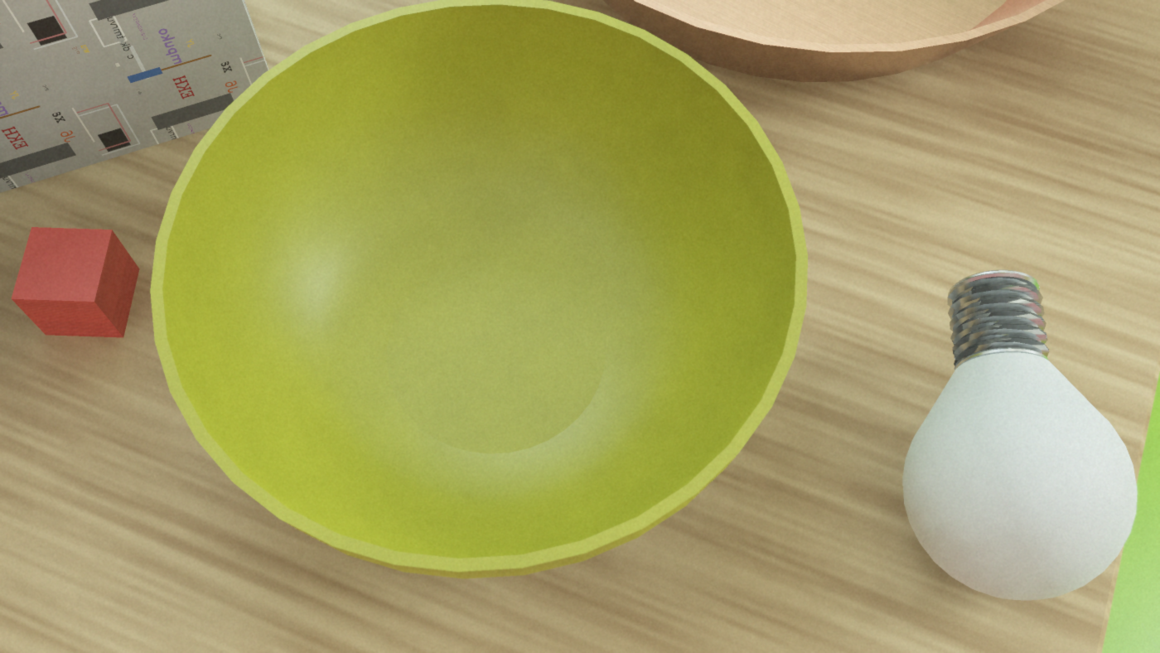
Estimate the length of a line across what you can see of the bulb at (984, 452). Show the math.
Real size ≈ 5.2 cm
Opposite edges: (904, 495), (1086, 398)
Apparent size = sqrt((1086 - 904)^2 + (495 - 398)^2) = 206 px
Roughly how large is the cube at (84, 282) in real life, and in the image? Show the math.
Real size ≈ 3.4 cm
Opposite edges: (16, 280), (135, 284)
Apparent size = sqrt((135 - 16)^2 + (284 - 280)^2) = 119 px
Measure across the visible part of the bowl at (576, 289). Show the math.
Real size ≈ 16.4 cm
Opposite edges: (151, 289), (806, 289)
Apparent size = 806 - 151 = 655 px
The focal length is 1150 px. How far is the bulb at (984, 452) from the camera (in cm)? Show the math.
Depth = focal length * real size / apparent size = 1150 * 5.2 / 206 = 29.0 cm
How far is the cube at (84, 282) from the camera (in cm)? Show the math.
Depth = focal length * real size / apparent size = 1150 * 3.4 / 119 = 32.9 cm
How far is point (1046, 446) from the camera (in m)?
0.280
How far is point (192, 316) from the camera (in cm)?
30.4
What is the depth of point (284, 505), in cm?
26.4
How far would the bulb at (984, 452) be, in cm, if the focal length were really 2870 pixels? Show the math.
Depth = focal length * real size / apparent size = 2870 * 5.2 / 206 = 72.4 cm
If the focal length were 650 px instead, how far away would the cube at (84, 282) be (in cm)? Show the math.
Depth = focal length * real size / apparent size = 650 * 3.4 / 119 = 18.6 cm
